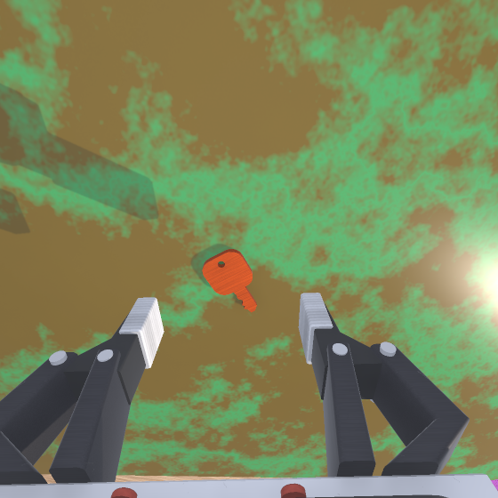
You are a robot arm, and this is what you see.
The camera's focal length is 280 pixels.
Q1. Work out how the tool tip must move in its own frame to touch the surface at x=180, y=437.
A) 4.6 cm right, 15.4 cm up and 3.5 cm forward
B) 4.6 cm left, 15.4 cm up and 3.5 cm forward
C) 4.6 cm left, 15.4 cm down and 3.5 cm forward
D) 4.6 cm right, 15.4 cm down and 3.5 cm forward
A1. C

Q2. Measure the sideways offset of the surface at x=405, y=194 from the jaws.
A) 9.0 cm left
B) 9.0 cm right
A2. B

Q3. vertical gripper-frame offset to the surface at x=271, y=445?
A) 17.2 cm up
B) 17.2 cm down
A3. B

Q4. Distance the end effector must still advance to draw level with the key?
A) 12.1 cm
B) 3.6 cm
C) 6.6 cm
A4. B

